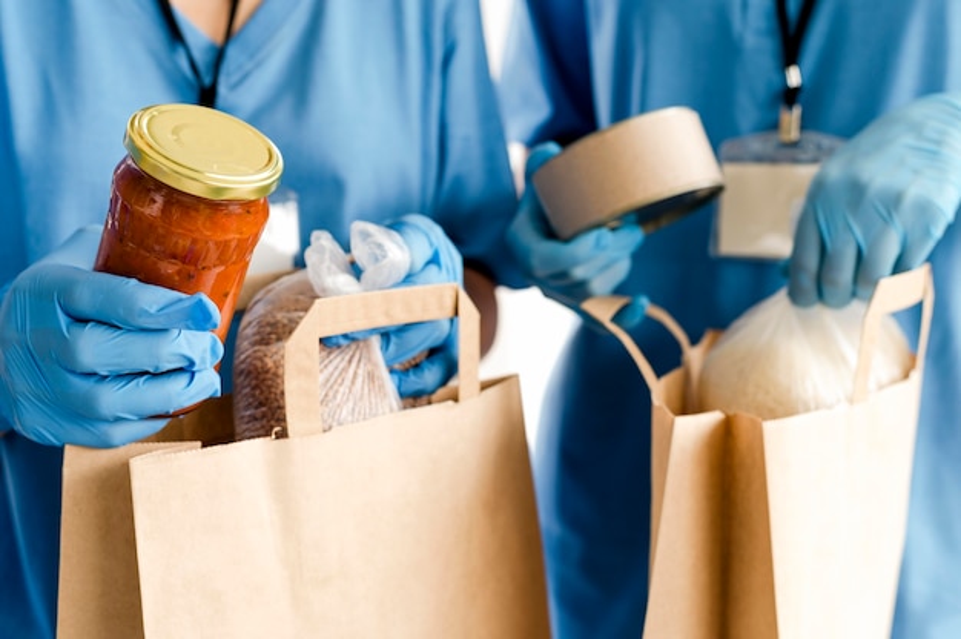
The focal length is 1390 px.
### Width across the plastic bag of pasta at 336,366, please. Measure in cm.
Around 9.6 cm across.

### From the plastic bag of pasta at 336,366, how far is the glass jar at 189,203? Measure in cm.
Best guess: 15.4 cm.

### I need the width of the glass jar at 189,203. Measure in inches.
That'd be about 3.2 in.

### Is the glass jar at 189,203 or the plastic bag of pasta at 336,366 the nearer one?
I'd say the glass jar.

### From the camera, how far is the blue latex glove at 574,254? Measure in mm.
Roughly 891 mm from the viewpoint.

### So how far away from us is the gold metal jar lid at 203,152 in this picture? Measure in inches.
24.2 in.

